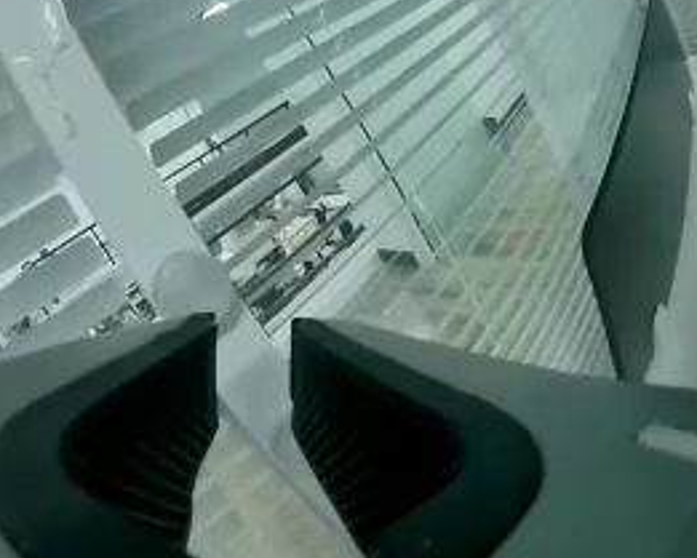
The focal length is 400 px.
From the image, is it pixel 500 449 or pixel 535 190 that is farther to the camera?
pixel 535 190

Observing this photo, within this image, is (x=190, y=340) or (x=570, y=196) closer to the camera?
(x=190, y=340)

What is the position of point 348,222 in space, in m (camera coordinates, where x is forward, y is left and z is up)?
(0.241, 0.000, 0.032)

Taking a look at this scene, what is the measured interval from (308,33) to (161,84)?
0.340 feet

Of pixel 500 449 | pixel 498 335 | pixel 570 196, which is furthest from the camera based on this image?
pixel 570 196

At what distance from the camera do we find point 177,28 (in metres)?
0.17

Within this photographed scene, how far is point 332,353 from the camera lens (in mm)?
102

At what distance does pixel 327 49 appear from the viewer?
0.738 feet

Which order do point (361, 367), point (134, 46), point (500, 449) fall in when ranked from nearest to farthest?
point (500, 449) → point (361, 367) → point (134, 46)

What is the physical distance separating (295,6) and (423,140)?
12.9 cm

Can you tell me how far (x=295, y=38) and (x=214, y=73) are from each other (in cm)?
6.1

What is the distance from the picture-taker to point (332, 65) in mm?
228

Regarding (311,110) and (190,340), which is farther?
(311,110)

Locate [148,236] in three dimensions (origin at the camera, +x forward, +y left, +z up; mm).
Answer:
(153, 81, 14)

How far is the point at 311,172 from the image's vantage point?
0.734 ft

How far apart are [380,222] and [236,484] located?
0.544 feet

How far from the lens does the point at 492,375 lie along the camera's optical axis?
87mm

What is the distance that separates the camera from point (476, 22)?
31.8 cm

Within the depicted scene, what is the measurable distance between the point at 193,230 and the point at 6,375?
0.10 meters

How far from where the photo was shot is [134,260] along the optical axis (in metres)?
0.15

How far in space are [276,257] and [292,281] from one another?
0.052ft

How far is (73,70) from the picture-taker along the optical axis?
0.387 feet

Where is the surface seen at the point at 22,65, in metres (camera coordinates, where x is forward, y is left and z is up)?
(0.107, 0.125, 0.074)
